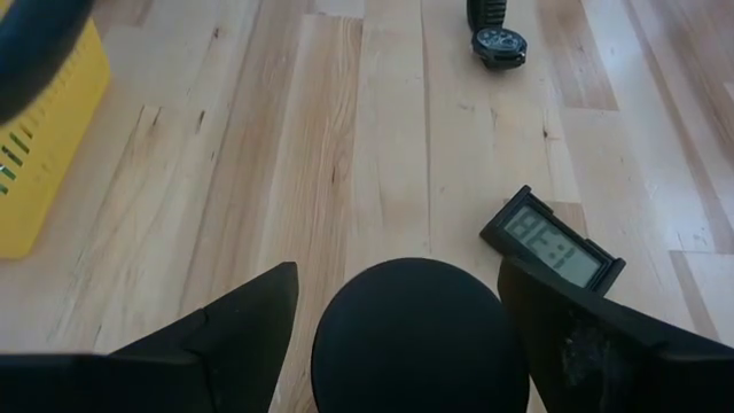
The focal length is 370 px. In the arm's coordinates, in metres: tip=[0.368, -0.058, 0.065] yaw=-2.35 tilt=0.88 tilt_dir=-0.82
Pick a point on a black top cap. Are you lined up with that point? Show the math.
Black top cap: pixel (419, 337)
Where the gripper would land if it went straight down: (403, 274)
Offset right in the image ≈ 0.000 m
Offset up in the image ≈ -0.023 m
Image right, in the arm's axes = (cos(yaw), sin(yaw)) = (cos(-2.35), sin(-2.35)) = (-0.703, -0.711)
Image up, in the arm's axes = (-sin(yaw), cos(yaw)) = (0.711, -0.703)
Move = offset right × image right + offset up × image up = 0.000 × (-0.703, -0.711) + (-0.023) × (0.711, -0.703) = (-0.016, 0.016) m
Target = tip + move = (0.368, -0.058) + (-0.016, 0.016) = (0.352, -0.042) m
Distance to move = √((-0.016)² + 0.016²) = 0.023 m
Lined up (within 0.02 m)? 0.023 ≥ 0.02, so no
